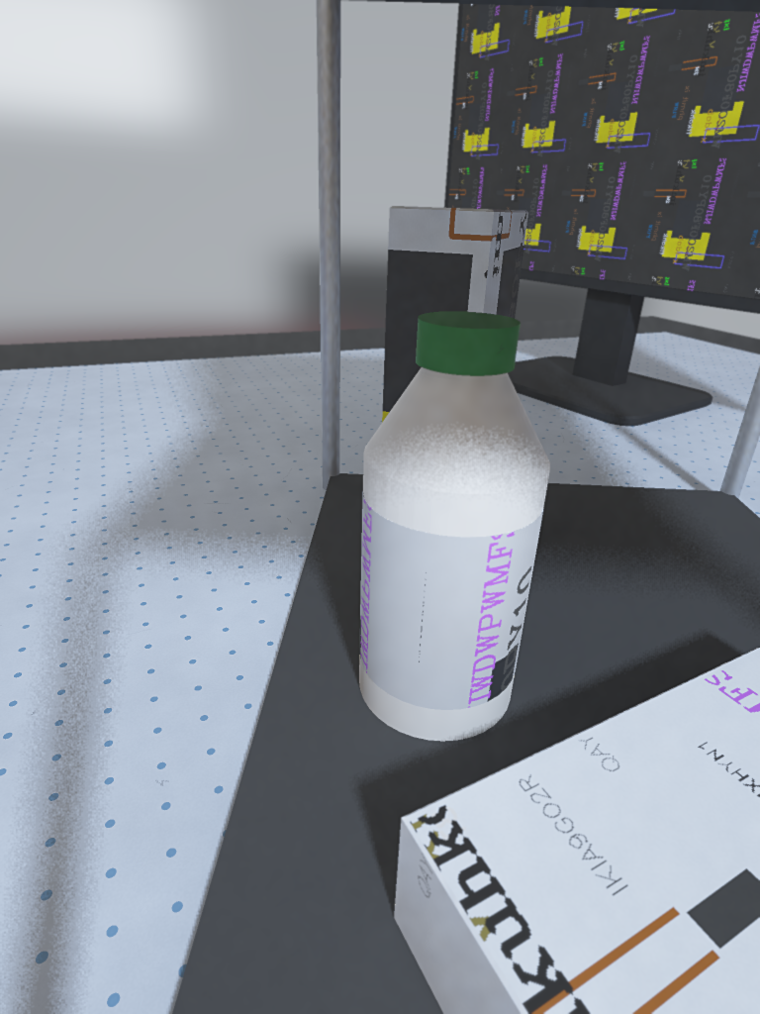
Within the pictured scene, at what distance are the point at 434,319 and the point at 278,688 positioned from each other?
149 millimetres

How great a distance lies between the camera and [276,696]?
0.229 m

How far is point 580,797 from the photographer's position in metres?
0.145

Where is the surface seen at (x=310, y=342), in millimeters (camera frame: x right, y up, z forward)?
(-489, 1155, 4181)

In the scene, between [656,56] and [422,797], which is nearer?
[422,797]

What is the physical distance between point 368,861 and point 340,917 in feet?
0.055

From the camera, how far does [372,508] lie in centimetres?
18.9

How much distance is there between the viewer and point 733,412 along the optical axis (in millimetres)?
621

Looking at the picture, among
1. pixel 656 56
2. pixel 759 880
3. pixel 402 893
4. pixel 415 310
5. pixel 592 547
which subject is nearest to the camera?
pixel 759 880

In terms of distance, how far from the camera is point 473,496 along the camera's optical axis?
0.169 meters

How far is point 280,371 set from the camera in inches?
28.00

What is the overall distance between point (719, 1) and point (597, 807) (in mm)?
362

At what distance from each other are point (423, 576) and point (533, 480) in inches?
1.73

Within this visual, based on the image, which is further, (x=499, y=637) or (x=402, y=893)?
(x=499, y=637)

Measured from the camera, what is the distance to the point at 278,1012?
0.458ft

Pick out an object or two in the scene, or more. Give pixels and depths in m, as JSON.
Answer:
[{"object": "bottle", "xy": [449, 534], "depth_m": 0.174}]

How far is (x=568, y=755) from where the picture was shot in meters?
0.157

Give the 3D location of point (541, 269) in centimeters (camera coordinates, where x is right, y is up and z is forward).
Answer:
(18.7, 27.4, 68.9)
